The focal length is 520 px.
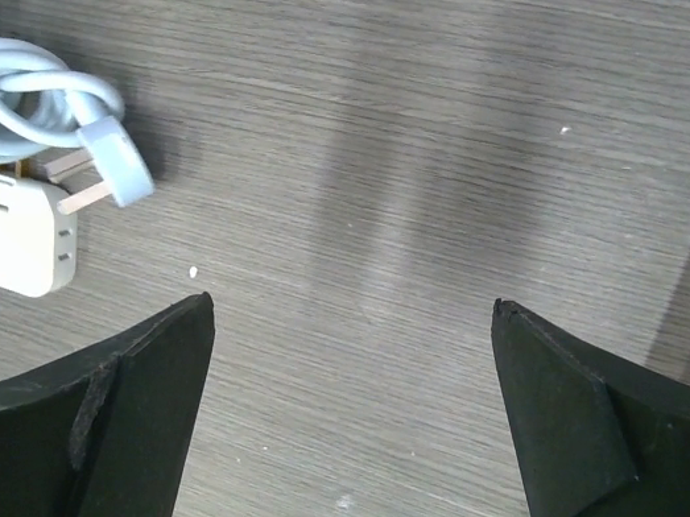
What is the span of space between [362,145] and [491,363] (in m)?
0.106

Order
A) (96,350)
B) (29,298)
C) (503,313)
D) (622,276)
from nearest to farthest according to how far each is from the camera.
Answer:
(96,350), (503,313), (622,276), (29,298)

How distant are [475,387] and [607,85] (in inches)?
5.15

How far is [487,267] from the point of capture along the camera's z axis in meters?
0.207

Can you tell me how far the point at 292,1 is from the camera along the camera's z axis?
200 millimetres

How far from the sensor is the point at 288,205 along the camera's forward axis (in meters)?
0.224

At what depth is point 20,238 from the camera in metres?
0.249

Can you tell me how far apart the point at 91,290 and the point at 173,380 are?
0.173 metres

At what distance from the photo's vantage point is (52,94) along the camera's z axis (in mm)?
213

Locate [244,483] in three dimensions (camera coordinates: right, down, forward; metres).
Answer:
(-0.053, 0.118, 0.275)

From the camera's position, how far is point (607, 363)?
9.3 centimetres

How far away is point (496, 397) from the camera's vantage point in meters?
0.222

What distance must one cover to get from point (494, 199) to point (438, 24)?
0.226 feet

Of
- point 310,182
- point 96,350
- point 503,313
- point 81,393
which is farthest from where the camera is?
point 310,182

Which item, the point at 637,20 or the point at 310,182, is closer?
the point at 637,20

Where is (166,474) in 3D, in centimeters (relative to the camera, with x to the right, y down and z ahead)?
(-4.0, 4.9, 11.8)

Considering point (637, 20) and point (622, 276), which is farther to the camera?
point (622, 276)

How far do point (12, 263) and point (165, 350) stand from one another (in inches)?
7.32

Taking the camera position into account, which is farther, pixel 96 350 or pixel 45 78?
pixel 45 78

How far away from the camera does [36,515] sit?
0.073 m

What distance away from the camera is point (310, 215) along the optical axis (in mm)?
223

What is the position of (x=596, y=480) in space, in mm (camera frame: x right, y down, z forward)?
(40, 36, 82)

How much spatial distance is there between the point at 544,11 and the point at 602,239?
86mm
